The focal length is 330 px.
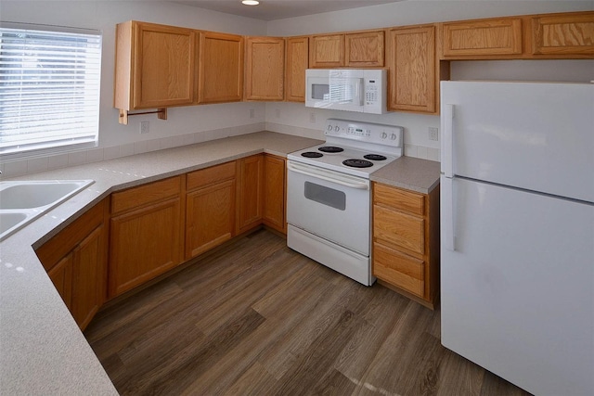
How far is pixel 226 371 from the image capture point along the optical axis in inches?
71.9

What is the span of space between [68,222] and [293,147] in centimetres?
208

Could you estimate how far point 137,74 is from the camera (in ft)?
8.18

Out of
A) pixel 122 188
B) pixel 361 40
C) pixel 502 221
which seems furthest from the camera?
pixel 361 40

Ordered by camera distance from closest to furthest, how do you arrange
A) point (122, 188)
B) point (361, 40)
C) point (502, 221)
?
point (502, 221)
point (122, 188)
point (361, 40)

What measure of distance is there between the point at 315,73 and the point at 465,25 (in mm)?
1274

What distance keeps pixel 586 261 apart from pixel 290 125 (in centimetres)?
302

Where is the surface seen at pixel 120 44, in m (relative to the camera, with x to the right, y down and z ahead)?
(-1.38, -1.19, 2.55)

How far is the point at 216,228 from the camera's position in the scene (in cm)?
297

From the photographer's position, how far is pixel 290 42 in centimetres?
333

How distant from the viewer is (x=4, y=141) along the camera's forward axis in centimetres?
217

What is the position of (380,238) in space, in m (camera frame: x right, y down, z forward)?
(0.64, 0.31, 2.49)

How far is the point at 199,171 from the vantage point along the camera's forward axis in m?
2.70

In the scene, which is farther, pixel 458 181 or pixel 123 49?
pixel 123 49

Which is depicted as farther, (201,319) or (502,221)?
(201,319)

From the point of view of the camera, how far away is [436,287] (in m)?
2.43

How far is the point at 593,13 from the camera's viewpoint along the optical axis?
1.78 m

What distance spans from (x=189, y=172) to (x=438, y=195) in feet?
6.21

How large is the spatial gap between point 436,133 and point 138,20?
2626 mm

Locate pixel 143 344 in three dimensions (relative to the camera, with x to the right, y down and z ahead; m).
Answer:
(-0.93, 0.89, 2.00)

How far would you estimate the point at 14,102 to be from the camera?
2.18 meters

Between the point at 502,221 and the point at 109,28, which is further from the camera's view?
the point at 109,28

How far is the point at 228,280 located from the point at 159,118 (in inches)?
63.4
